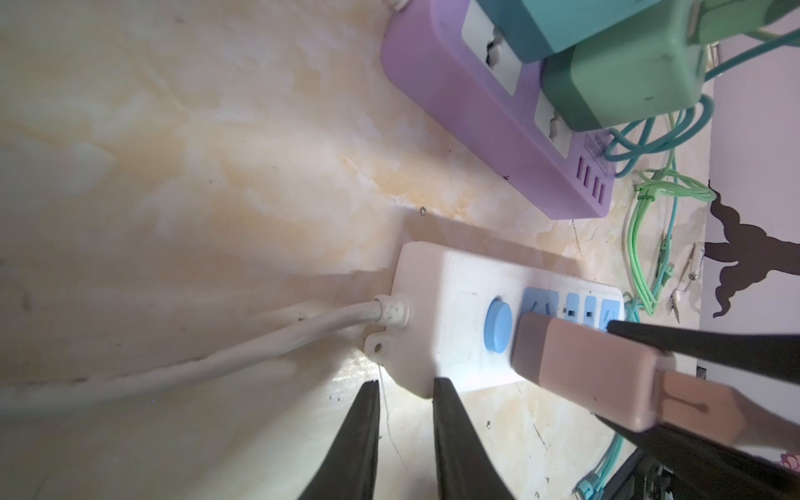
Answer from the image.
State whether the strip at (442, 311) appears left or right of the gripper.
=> right
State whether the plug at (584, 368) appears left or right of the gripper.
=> right
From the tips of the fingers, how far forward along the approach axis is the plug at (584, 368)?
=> 8 millimetres
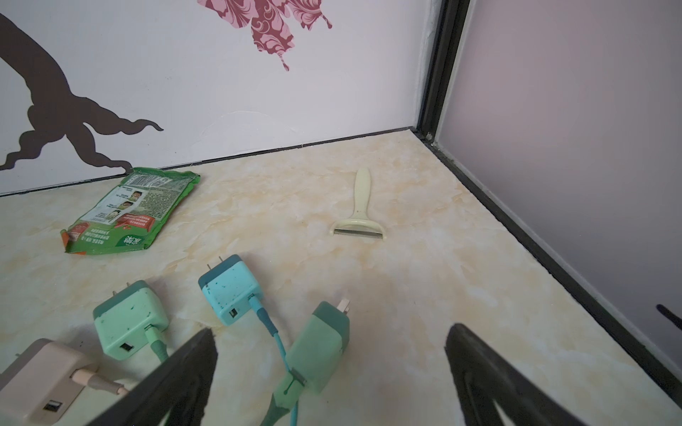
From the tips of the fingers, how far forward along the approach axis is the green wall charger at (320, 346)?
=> 42 millimetres
